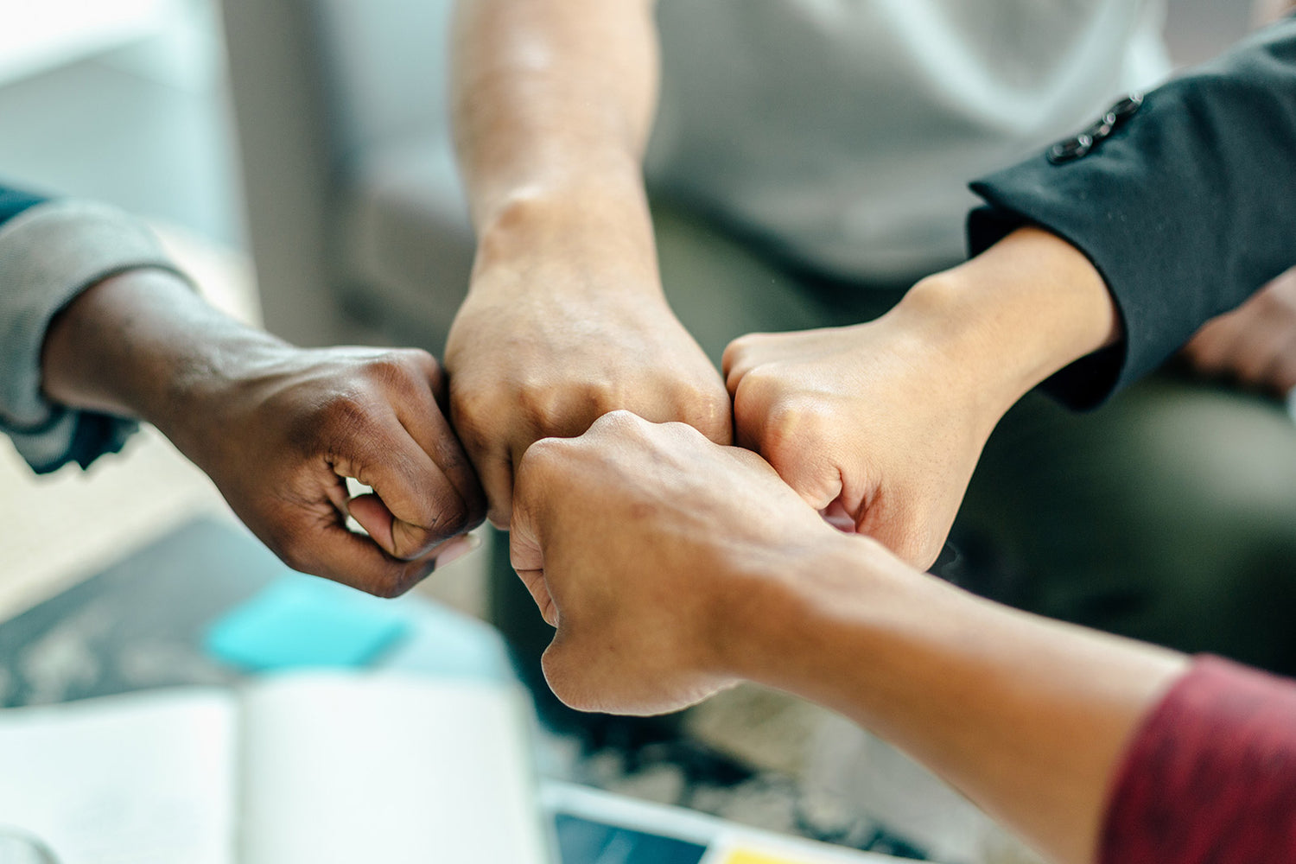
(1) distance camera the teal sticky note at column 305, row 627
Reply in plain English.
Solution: In this image, the depth of the teal sticky note at column 305, row 627 is roughly 605 millimetres.
